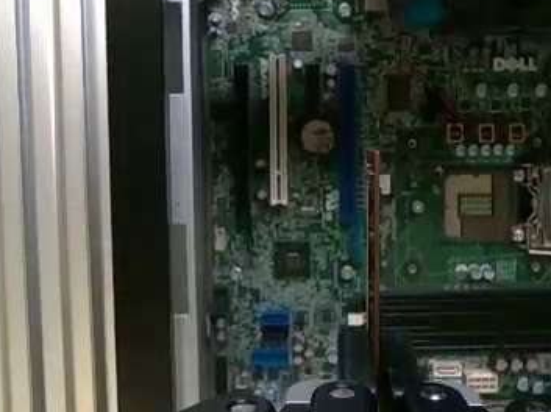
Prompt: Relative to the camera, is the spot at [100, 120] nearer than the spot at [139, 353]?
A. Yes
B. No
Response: B

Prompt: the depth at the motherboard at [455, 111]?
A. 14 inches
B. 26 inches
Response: A

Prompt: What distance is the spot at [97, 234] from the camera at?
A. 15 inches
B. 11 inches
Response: A

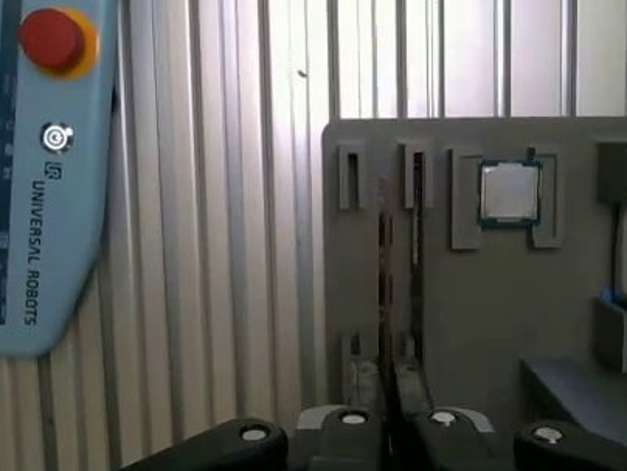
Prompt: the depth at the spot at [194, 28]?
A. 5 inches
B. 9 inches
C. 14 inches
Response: C

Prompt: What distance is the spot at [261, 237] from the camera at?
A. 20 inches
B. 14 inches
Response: B

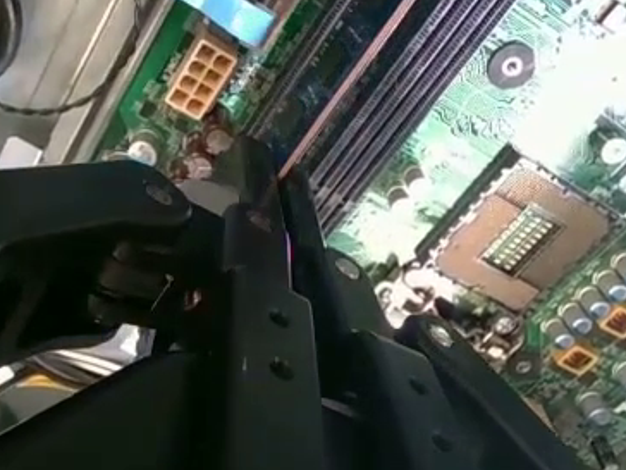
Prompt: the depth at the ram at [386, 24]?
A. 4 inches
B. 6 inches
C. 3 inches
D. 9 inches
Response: B

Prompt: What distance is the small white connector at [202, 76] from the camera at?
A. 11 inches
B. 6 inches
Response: B

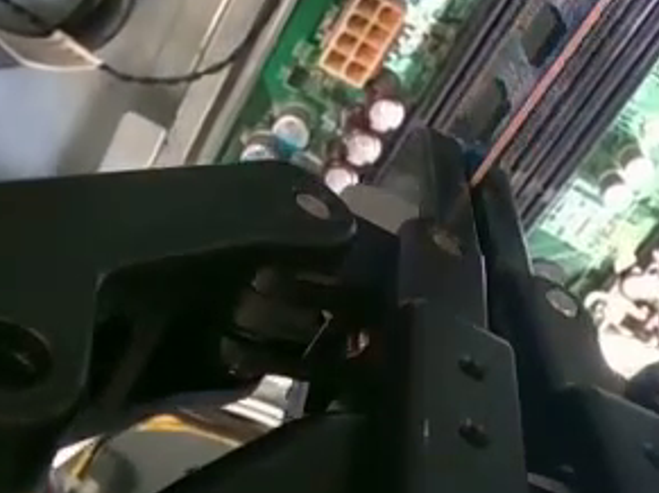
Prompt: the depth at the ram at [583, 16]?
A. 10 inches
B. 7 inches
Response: B

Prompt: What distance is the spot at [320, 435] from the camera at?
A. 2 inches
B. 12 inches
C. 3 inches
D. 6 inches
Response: C

